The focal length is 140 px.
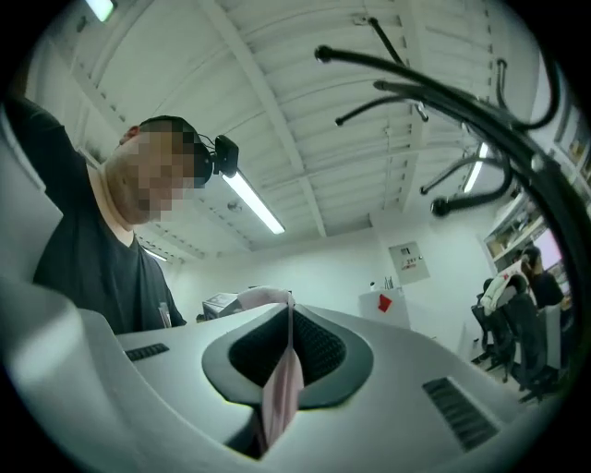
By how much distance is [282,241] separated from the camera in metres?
2.844

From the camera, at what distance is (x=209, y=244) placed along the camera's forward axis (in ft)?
10.352

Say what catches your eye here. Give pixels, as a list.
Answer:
- pink cloth (283, 379)

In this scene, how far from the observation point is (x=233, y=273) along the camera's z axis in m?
2.908

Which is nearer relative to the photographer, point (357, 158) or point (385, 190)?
point (357, 158)

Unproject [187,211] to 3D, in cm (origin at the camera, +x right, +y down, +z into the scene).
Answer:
(-195.5, -44.2, 216.9)

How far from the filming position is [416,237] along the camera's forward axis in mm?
1703

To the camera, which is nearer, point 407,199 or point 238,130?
point 238,130

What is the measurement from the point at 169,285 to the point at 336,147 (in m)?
5.687

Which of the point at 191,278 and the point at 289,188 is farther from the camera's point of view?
the point at 191,278

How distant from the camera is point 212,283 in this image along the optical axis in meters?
2.985

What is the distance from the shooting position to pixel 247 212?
88.61 inches

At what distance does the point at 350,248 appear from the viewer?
224.5 cm

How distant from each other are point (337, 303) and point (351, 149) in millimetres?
2056

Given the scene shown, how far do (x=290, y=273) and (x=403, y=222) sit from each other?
2086 millimetres

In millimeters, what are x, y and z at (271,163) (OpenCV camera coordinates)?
(-287, -858, 1561)

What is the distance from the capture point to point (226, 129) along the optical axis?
1.183m

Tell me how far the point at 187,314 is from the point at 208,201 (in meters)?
2.945
